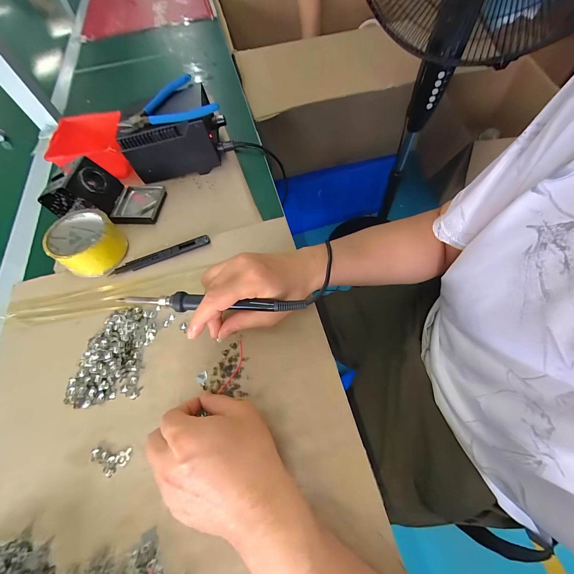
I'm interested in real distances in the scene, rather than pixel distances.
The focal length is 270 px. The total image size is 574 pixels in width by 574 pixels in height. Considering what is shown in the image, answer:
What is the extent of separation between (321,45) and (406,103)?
0.958ft

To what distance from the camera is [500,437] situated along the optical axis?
25.8 centimetres

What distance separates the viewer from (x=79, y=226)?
0.400 meters

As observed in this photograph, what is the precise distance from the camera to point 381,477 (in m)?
0.354

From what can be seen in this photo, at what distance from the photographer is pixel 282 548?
0.591ft

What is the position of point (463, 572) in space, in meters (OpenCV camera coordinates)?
(0.229, 0.369, 0.348)

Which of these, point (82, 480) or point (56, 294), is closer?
point (82, 480)

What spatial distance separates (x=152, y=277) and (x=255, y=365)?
0.647 ft

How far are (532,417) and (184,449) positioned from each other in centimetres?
29.6

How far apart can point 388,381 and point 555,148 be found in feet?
1.079

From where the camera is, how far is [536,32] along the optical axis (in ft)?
1.362

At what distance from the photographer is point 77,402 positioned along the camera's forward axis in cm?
30.3

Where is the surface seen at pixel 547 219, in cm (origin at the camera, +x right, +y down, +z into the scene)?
(21.1, -5.5, 21.8)

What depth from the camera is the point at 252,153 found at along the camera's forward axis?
1.653 ft

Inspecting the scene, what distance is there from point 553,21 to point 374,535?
716 millimetres

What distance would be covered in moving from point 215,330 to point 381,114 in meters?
0.772

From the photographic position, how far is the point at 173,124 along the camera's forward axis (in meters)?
0.402

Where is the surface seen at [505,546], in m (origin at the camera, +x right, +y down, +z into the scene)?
(0.279, 0.332, 0.344)

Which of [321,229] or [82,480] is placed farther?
[321,229]

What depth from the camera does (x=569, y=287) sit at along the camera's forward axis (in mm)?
193

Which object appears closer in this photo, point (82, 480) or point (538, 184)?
point (538, 184)

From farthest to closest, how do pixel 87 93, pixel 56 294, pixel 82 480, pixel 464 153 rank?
pixel 464 153 → pixel 87 93 → pixel 56 294 → pixel 82 480

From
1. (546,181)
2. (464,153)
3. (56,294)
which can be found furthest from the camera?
(464,153)
